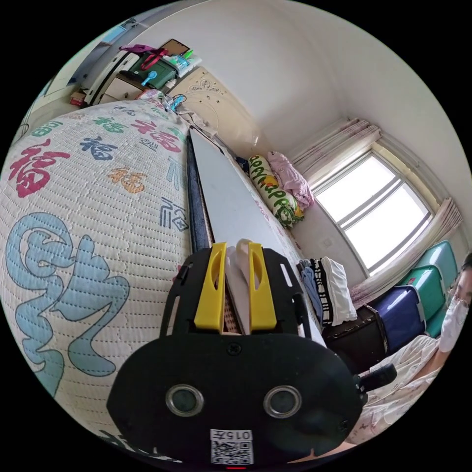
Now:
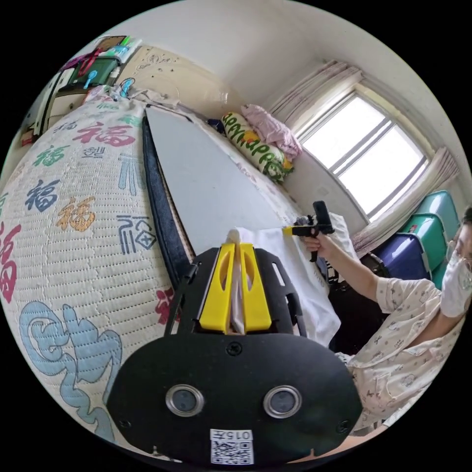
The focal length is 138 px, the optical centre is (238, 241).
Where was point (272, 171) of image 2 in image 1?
[283, 216]
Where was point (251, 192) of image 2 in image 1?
[265, 226]
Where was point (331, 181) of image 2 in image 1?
[336, 233]
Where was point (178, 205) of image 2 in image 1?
[210, 211]
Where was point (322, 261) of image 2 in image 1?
[319, 303]
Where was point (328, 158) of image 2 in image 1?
[337, 212]
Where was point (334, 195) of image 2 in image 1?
[337, 247]
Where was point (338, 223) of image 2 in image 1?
[338, 270]
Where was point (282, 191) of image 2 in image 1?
[289, 236]
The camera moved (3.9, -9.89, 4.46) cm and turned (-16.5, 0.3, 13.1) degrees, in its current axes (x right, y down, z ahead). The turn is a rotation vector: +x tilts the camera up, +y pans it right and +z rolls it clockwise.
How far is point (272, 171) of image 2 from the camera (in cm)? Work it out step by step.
Match in image 1: (283, 216)
Lens distortion: too large to triangulate
Estimated depth ≈ 190.7 cm
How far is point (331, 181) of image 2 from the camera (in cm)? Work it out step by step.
Match in image 1: (336, 233)
Lens distortion: too large to triangulate
Estimated depth ≈ 184.1 cm
